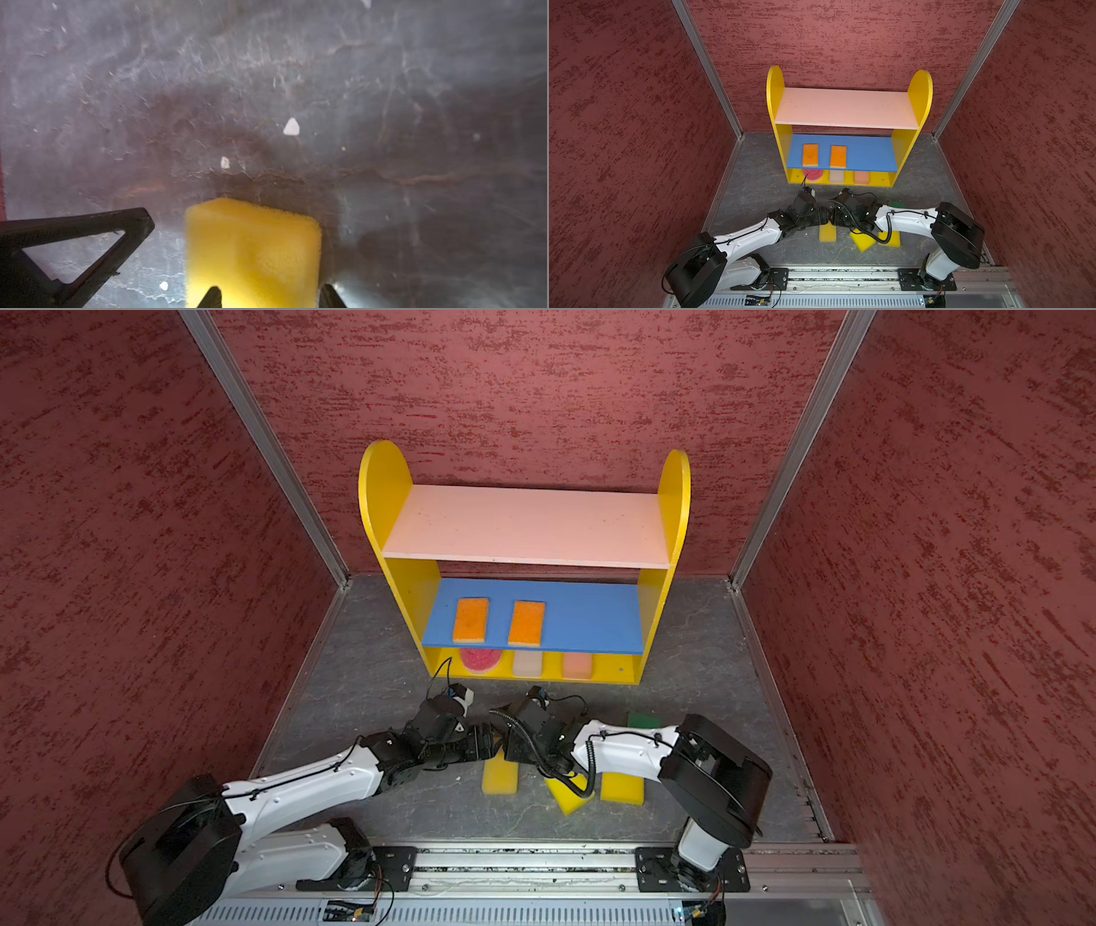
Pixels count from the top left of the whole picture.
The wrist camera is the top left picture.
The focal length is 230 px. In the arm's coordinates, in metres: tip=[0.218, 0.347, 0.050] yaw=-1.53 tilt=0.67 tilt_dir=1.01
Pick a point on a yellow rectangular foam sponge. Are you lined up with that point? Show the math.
Yellow rectangular foam sponge: at (255, 253)
Where the gripper would land if lowered straight down: (273, 290)
Offset right in the image: about -0.009 m
Offset up in the image: about 0.013 m
Image right, in the arm's axes = (cos(yaw), sin(yaw)) = (cos(-1.53), sin(-1.53)) = (0.041, -0.999)
Image up, in the arm's axes = (-sin(yaw), cos(yaw)) = (0.999, 0.041)
Move = offset right * image right + offset up * image up = -0.009 * (0.041, -0.999) + 0.013 * (0.999, 0.041) = (0.013, 0.010) m
Goal = tip + move = (0.218, 0.347) + (0.013, 0.010) = (0.231, 0.357) m
Length of the move = sqrt(0.013^2 + 0.010^2) = 0.016 m
Lined up (within 0.02 m)? 0.016 < 0.02, so yes
